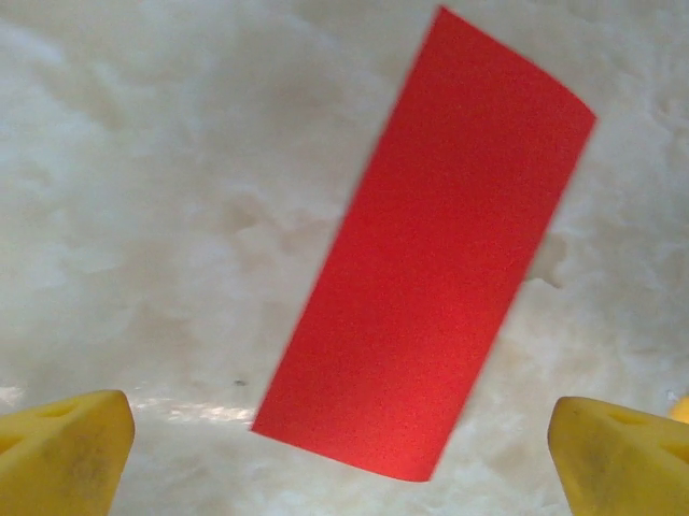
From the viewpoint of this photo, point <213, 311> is 16.6 cm away.
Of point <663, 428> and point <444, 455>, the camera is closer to point <663, 428>.
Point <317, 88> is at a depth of 16.2 cm.
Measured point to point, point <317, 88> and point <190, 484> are 16.9 cm apart.
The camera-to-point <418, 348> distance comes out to 20.0 cm.
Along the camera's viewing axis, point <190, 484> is 17.6 cm out.
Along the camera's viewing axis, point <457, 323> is 20.5 cm out.
